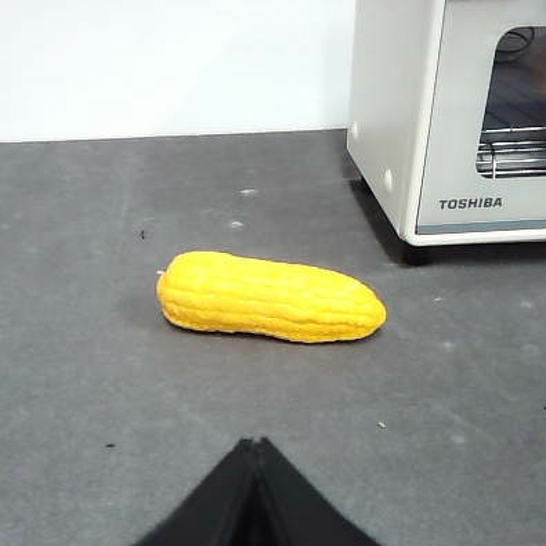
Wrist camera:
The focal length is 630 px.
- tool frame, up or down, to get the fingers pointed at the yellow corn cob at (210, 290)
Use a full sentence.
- In the gripper's frame, the vertical direction toward the yellow corn cob at (210, 290) is down.
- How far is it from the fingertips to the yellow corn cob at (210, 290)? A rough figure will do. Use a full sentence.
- The distance separating the yellow corn cob at (210, 290) from the fingertips is 0.24 metres.
